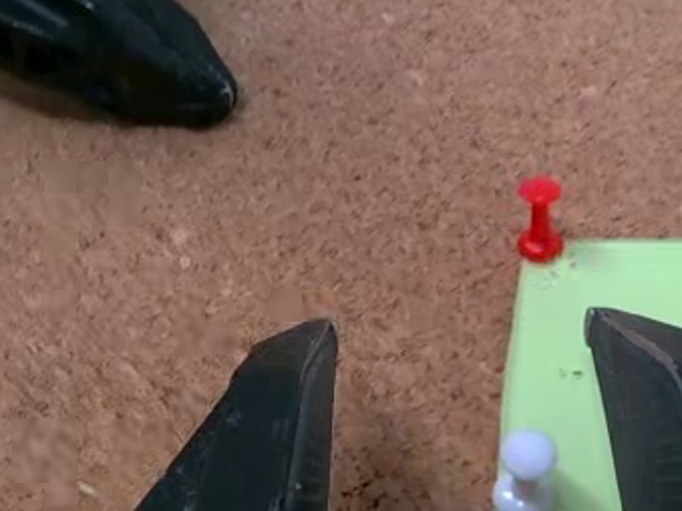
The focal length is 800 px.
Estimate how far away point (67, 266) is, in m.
0.14
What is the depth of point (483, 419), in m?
0.11
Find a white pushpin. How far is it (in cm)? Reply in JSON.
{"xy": [526, 497], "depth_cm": 9.9}
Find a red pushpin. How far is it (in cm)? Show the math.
Location: (540, 242)
Endpoints: (540, 178), (540, 262)
Size in pixels = 262 - 178 = 84 px
Real size ≈ 1.4 cm
Distance = focal length * real size / size in pixels = 800 * 1.4 / 84 = 13.3 cm
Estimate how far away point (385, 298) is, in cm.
12.8
